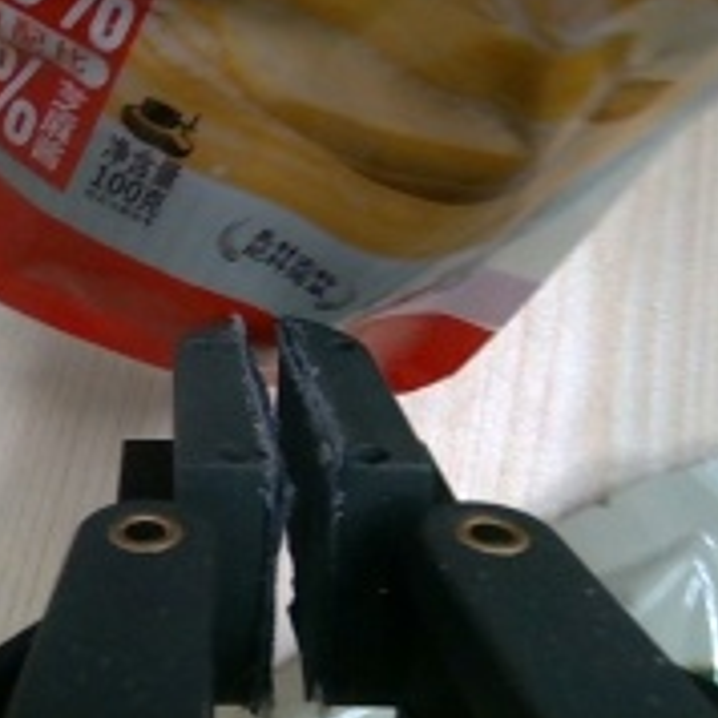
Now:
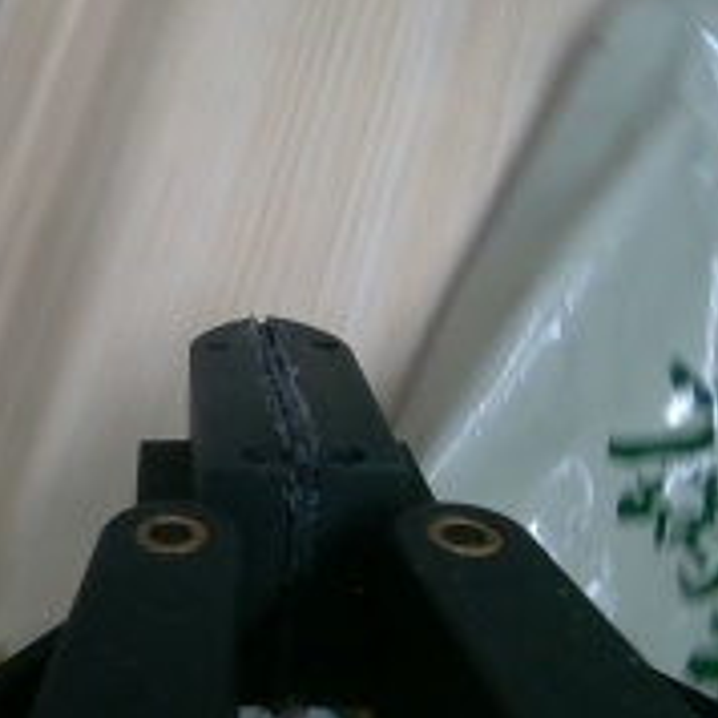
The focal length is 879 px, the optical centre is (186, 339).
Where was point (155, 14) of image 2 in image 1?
out of view
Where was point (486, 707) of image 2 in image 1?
on the gripper
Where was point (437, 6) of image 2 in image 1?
hidden
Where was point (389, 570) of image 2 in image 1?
on the gripper
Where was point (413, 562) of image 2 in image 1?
on the gripper
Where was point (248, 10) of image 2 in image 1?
out of view
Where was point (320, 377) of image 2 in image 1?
on the gripper
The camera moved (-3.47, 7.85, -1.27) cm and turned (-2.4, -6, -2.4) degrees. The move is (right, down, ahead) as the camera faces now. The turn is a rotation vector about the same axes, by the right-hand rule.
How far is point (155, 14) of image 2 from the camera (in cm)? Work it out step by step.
Match in image 1: out of view, so can't triangulate
Depth ≈ 14.9 cm
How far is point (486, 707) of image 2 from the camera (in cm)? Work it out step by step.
Match in image 1: it moves with the camera, so can't triangulate
Depth ≈ 5.6 cm
